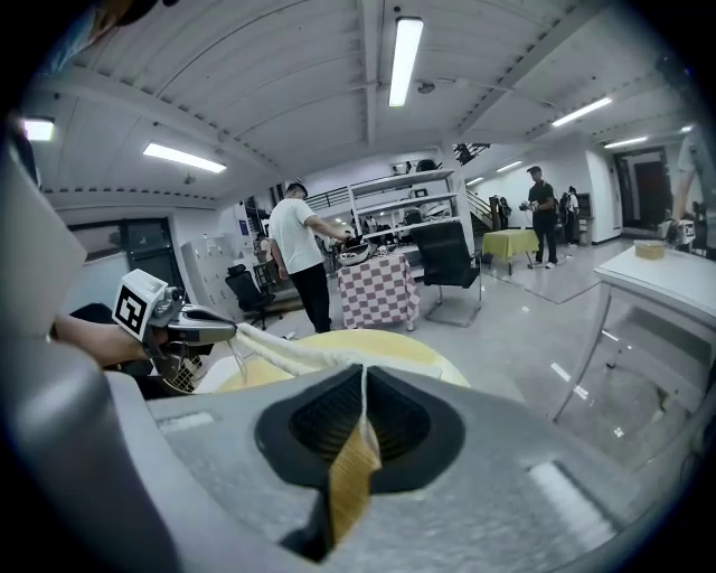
Operator: Distance of the surface at (234, 184) from the lens?
Robot: 2.84 m
Operator: Estimate how far from the lens the surface at (278, 160) is.
Robot: 2.75 m
Operator: Relative to the camera, is the surface at (450, 226) farther off than the surface at (506, 263)? Answer yes or no.
Robot: No
Operator: What is the distance between the camera and the surface at (453, 208)?
Robot: 2.97 m
Operator: Give me the range from the camera to the surface at (253, 304).
Robot: 2.64 m
Operator: I'd like the distance from the camera to the surface at (386, 207).
Robot: 2.75 m
Operator: Please give distance of the surface at (278, 160) from the surface at (234, 184).
Robot: 1.13 m
